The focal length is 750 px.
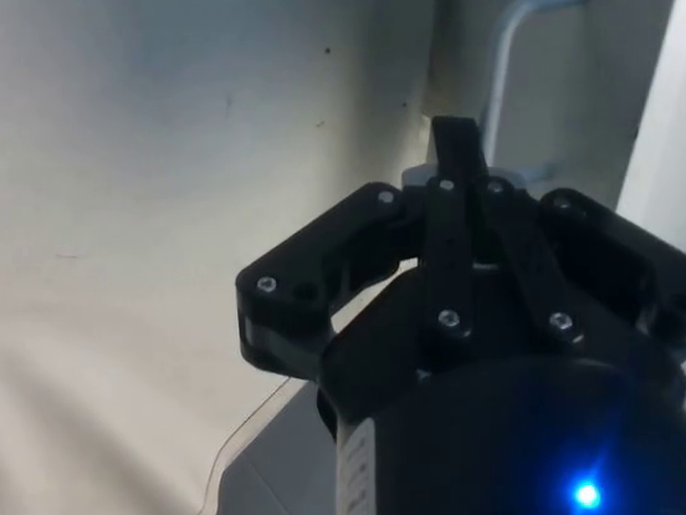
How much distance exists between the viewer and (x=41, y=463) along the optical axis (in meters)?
0.525

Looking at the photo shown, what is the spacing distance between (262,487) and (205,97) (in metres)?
1.029

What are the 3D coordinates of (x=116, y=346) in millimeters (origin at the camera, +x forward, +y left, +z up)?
(511, 152, -60)

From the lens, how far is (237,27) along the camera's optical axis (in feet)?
1.425

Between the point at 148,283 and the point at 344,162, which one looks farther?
the point at 344,162

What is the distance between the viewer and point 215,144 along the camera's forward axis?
0.469m

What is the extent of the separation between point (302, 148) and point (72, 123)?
0.515 ft

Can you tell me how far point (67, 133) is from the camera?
0.409m

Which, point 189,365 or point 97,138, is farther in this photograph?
point 189,365

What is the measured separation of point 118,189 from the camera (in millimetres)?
446

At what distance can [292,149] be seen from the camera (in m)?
0.509

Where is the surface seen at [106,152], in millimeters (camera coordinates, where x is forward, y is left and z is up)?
(428, 133, 59)

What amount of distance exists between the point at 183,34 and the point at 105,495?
357 millimetres

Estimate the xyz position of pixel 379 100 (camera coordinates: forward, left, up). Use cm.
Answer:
(52.1, -2.5, 10.8)

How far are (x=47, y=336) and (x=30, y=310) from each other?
0.97 inches

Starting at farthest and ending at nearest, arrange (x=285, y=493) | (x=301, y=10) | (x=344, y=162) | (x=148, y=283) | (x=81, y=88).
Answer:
(x=285, y=493) → (x=344, y=162) → (x=148, y=283) → (x=301, y=10) → (x=81, y=88)

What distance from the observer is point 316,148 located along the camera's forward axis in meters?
0.519

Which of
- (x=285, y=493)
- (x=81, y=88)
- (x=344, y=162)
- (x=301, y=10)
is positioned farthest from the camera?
(x=285, y=493)

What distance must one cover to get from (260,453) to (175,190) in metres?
1.000

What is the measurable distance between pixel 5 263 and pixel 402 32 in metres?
0.284

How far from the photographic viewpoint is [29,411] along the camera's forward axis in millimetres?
495

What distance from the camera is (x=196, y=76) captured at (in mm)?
436

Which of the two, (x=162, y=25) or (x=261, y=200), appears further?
(x=261, y=200)
